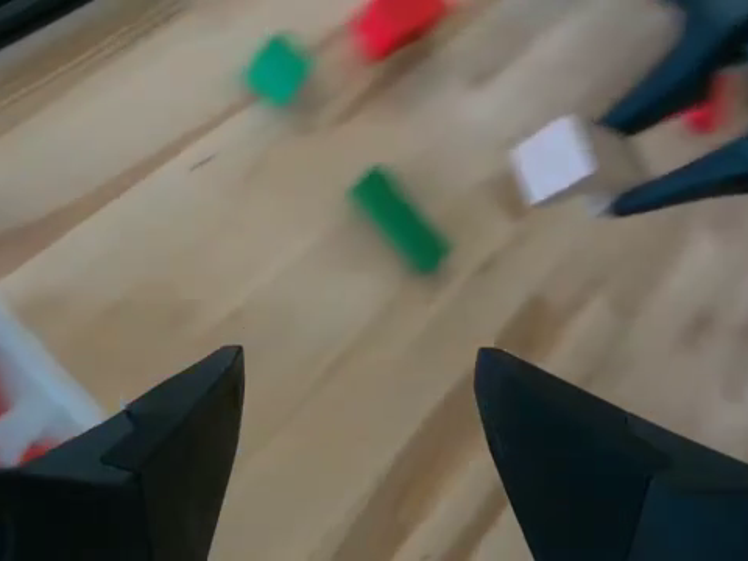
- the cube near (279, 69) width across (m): 0.032
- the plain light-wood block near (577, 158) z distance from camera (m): 0.210
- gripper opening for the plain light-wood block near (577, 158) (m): 0.034
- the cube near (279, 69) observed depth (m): 0.302
